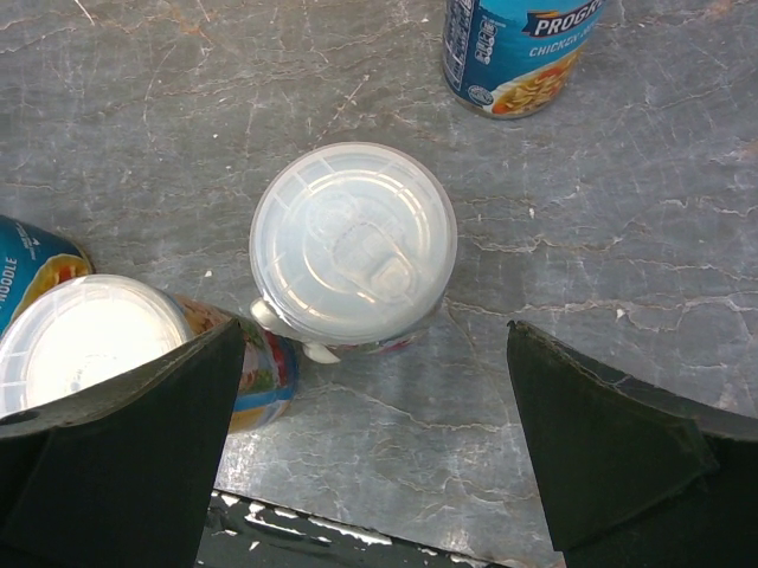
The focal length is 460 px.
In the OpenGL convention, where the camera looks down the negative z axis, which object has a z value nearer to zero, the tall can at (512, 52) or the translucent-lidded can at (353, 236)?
The translucent-lidded can
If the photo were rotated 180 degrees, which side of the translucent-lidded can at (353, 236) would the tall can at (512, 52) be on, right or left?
Left
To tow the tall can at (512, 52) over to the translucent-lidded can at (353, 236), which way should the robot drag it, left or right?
Left
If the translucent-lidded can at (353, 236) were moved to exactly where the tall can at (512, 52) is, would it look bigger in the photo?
No
